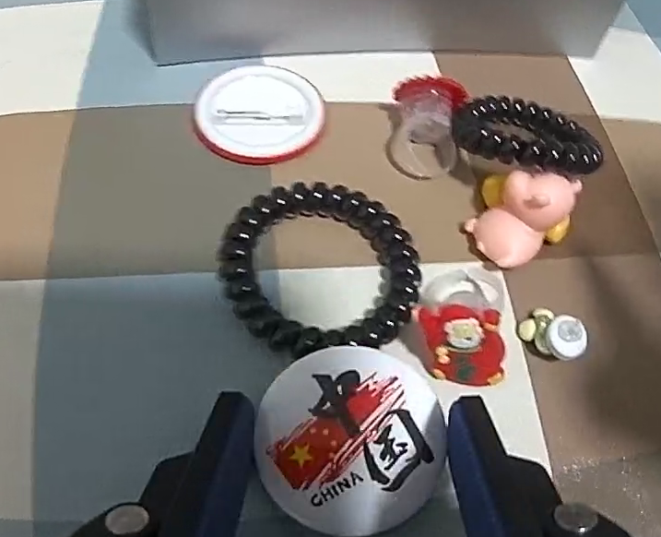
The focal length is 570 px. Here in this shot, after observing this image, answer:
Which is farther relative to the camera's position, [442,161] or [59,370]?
[442,161]

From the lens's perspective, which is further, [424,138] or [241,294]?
[424,138]

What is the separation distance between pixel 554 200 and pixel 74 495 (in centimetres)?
14.5

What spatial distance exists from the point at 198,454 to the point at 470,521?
0.165 feet

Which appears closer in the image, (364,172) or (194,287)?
(194,287)

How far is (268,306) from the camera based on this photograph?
14.0 centimetres

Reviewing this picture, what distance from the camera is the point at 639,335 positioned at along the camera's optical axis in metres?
0.155

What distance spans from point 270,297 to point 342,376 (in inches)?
1.36

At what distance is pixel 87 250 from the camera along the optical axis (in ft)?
0.478

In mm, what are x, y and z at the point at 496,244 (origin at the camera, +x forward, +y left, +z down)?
(154, -46, -7)

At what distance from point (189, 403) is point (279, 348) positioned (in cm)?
2.6

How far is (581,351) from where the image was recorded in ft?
0.458

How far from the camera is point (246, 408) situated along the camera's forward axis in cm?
11.7

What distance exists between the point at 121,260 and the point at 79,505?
0.065 m

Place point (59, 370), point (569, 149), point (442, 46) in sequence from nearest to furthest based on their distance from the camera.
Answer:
point (59, 370), point (569, 149), point (442, 46)

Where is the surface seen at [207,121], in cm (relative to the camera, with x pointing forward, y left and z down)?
(16.9, 3.8, -4.5)

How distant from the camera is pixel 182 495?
84 millimetres

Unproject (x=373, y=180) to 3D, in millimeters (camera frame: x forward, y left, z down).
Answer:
(170, -13, -27)

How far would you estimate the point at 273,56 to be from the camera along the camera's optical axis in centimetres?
19.2

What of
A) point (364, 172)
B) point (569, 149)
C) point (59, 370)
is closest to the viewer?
point (59, 370)

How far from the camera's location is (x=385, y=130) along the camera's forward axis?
0.181m

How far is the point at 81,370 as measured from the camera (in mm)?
130
